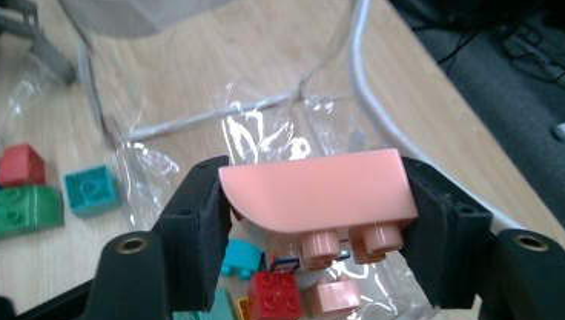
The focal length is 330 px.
Between the surface at (531, 163) and the surface at (160, 197), the greater distance from the camera belongs to the surface at (531, 163).
The camera is separated from the surface at (11, 10) by 275 mm.
When the surface at (95, 239) and the surface at (284, 142) are compared by distance to the camera, the closer is the surface at (95, 239).
